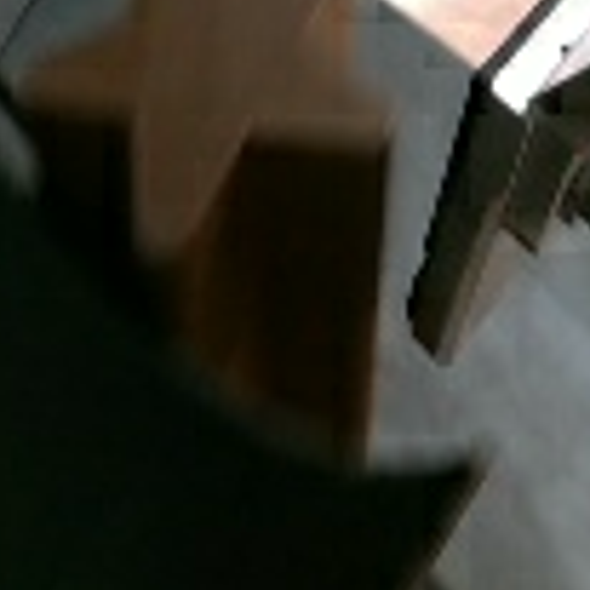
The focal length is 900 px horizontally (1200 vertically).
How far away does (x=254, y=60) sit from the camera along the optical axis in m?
0.129

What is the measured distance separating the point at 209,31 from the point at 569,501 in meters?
0.257

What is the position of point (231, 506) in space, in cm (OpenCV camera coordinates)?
(-0.8, 1.9, 10.8)

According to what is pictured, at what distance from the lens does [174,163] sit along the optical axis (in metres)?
0.118

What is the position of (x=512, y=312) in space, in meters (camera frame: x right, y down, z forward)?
(0.090, 0.005, 0.393)

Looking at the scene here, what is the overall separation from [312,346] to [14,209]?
47 millimetres

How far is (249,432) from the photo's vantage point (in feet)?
0.353

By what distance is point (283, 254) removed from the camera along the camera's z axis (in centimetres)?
12.8

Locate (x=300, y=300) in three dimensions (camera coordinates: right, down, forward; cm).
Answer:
(0.1, 0.1, 13.3)

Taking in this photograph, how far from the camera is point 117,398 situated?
4.57 inches

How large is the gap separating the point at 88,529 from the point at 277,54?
0.186 feet

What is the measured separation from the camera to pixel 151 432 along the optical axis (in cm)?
11.3

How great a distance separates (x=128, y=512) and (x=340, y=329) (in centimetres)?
3.9

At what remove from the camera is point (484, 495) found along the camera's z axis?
0.343 m

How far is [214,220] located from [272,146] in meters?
0.011

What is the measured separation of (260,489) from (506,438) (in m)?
0.266

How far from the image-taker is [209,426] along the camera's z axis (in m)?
0.110

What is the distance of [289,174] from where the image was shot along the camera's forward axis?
0.400 ft
